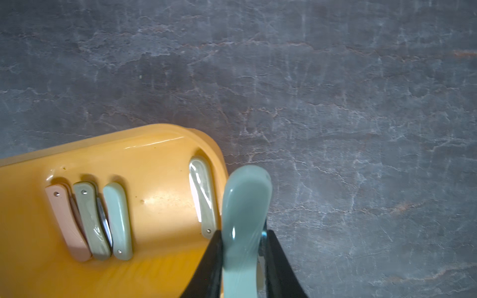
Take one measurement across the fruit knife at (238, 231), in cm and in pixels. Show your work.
True size ≈ 2.0 cm
Edge pixels: (222, 229), (261, 234)
Size in pixels = √((261 − 222)² + (234 − 229)²) = 39 px
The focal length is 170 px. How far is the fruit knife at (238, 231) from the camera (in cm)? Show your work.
Distance = focal length × true size / size in pixels = 170 × 2.0 / 39 = 8.7 cm
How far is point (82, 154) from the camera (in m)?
0.200
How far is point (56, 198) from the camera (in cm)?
20.2
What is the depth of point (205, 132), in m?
0.193
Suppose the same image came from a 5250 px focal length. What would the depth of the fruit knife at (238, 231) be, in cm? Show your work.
Distance = focal length × true size / size in pixels = 5250 × 2.0 / 39 = 269.2 cm
